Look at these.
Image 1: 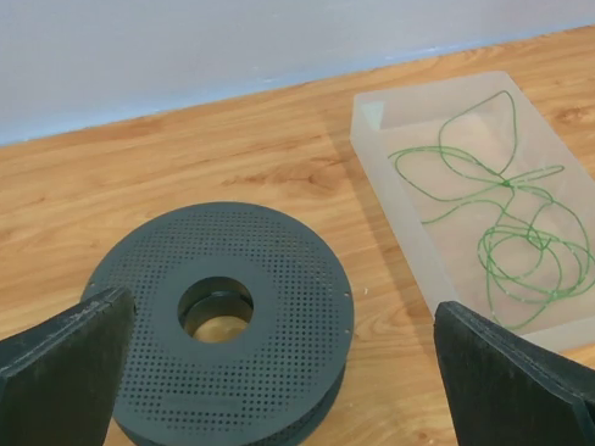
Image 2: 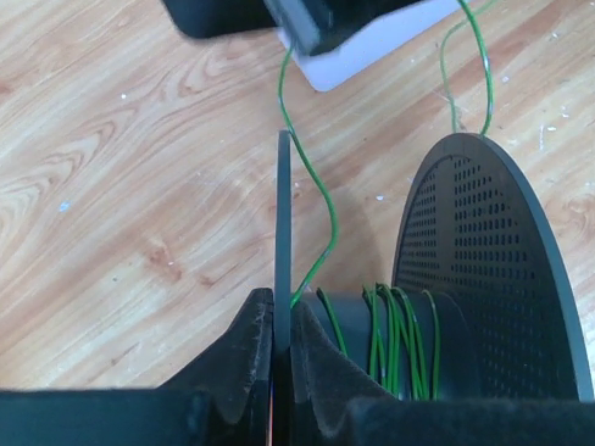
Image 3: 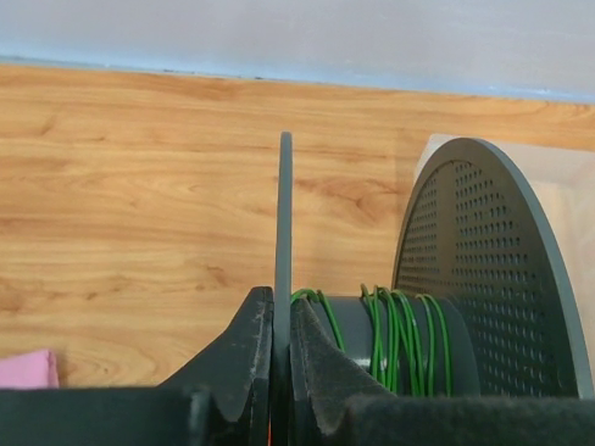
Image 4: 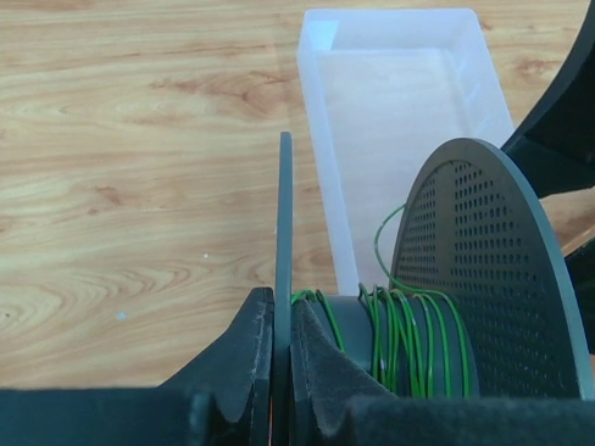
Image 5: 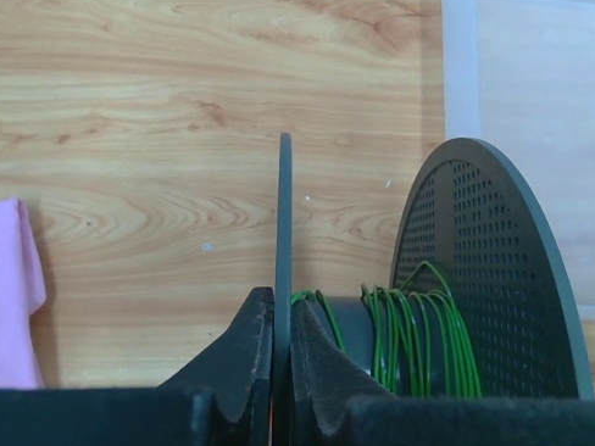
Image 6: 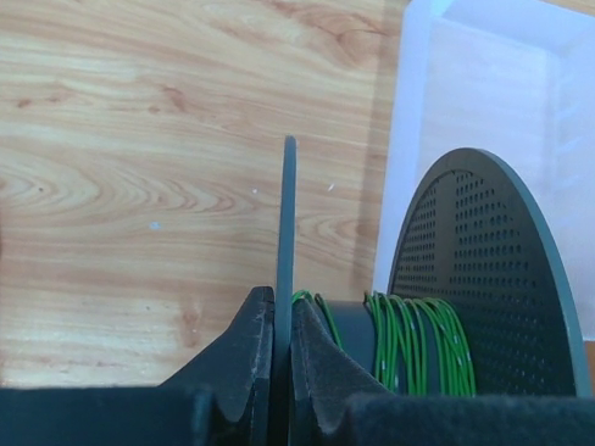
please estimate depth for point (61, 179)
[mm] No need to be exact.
About 389 mm.
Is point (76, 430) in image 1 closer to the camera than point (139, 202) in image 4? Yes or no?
Yes.
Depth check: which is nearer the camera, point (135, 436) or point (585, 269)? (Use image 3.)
Point (135, 436).
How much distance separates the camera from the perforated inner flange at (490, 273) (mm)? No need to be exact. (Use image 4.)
About 157 mm.
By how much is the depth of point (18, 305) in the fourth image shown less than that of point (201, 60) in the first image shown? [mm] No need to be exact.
189 mm.
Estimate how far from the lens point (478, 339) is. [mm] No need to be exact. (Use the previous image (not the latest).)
About 153 mm.
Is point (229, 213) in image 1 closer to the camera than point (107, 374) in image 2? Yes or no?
No.
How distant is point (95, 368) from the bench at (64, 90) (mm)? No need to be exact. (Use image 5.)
About 211 mm.
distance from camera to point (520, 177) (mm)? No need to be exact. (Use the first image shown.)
About 548 mm.
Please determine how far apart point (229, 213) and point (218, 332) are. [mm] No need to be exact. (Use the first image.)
About 99 mm.
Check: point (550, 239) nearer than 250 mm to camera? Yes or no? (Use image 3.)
Yes.
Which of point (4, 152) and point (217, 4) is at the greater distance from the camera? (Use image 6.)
Point (217, 4).
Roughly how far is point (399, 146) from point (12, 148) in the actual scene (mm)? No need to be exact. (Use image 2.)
About 260 mm.
